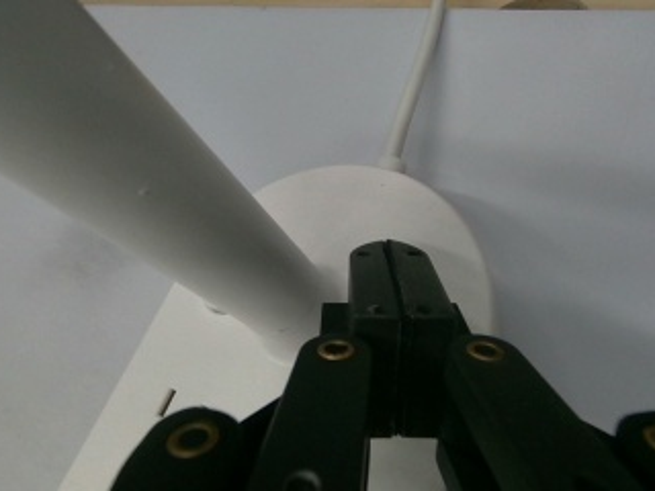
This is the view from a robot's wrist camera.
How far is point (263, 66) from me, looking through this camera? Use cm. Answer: approx. 23 cm
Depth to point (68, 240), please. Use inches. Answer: approx. 9 in
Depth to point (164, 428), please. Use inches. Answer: approx. 2 in
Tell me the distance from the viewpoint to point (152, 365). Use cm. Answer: approx. 13 cm
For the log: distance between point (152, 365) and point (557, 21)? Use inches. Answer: approx. 8 in
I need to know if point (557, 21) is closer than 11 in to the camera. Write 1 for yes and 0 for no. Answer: 1
